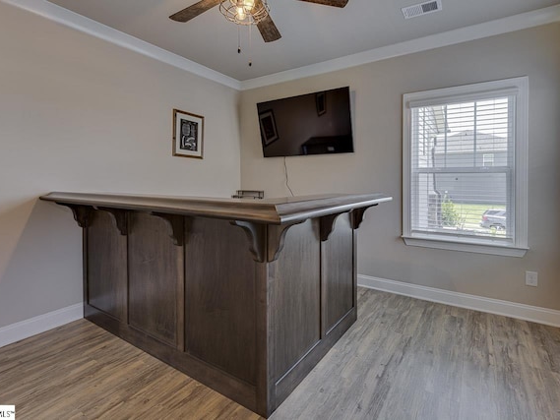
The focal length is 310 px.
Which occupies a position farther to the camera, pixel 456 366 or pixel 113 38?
pixel 113 38

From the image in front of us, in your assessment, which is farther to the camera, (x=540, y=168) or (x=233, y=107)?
(x=233, y=107)

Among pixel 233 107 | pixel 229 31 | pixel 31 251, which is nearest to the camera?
pixel 31 251

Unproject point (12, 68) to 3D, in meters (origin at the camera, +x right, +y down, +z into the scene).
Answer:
(-1.92, -1.02, 2.23)

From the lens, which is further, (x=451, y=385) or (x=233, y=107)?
(x=233, y=107)

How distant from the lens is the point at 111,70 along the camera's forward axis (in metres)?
2.80

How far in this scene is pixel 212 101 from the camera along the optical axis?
3818 millimetres

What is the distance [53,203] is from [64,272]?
58cm

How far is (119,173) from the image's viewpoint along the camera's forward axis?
9.51 feet

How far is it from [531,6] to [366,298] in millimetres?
2792

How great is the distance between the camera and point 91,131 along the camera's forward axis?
267cm

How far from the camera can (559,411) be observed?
1.52 metres

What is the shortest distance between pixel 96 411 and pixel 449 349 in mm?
2163

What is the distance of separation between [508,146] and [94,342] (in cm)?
362

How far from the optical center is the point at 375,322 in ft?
8.32

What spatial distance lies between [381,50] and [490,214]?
1.92 m

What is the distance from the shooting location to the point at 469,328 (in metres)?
2.42

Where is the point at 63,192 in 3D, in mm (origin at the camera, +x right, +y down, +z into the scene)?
(-1711, -140, 2454)

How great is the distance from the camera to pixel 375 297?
121 inches

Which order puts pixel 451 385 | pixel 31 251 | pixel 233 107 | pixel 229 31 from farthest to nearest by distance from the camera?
pixel 233 107 > pixel 229 31 > pixel 31 251 > pixel 451 385

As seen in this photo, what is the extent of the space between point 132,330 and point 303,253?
1.39 meters

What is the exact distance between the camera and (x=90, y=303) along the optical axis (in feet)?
8.56

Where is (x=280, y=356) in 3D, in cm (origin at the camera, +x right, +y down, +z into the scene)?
(1, 76, 159)
